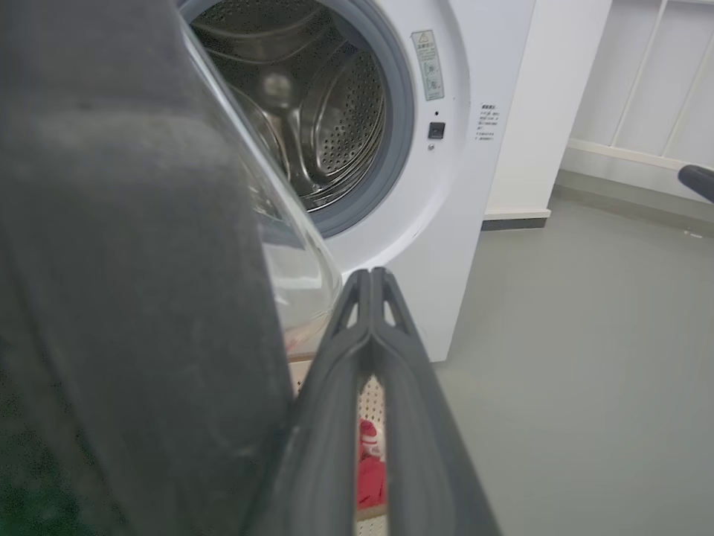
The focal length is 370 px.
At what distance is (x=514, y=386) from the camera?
734mm

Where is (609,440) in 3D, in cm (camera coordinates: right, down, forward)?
(45.7, 31.3, 63.4)

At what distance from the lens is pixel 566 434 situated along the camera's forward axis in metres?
0.645

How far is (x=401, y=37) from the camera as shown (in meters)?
0.423

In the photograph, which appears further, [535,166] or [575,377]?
[535,166]

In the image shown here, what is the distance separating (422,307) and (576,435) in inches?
14.64

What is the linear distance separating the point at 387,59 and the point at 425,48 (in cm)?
4.8

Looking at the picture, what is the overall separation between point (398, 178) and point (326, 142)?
15.39 inches

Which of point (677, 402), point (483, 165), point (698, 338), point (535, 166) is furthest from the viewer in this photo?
point (535, 166)

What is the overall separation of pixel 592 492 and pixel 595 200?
4.738ft

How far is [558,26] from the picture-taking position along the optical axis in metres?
0.973

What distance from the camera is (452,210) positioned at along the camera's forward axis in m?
0.545

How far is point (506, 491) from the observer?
1.854ft

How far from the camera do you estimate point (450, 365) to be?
2.553ft

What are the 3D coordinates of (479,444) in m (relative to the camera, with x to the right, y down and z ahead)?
(0.212, 0.307, 0.631)

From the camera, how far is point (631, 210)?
154.6cm

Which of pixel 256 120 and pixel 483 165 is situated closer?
pixel 483 165

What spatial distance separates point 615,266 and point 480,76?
3.253 feet

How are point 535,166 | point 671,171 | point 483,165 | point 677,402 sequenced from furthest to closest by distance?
1. point 671,171
2. point 535,166
3. point 677,402
4. point 483,165

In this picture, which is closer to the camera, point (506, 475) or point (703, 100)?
point (506, 475)

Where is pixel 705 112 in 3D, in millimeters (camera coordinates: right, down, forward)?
(1485, -666, 1405)

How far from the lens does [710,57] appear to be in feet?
4.312

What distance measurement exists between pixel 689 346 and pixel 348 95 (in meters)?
1.012
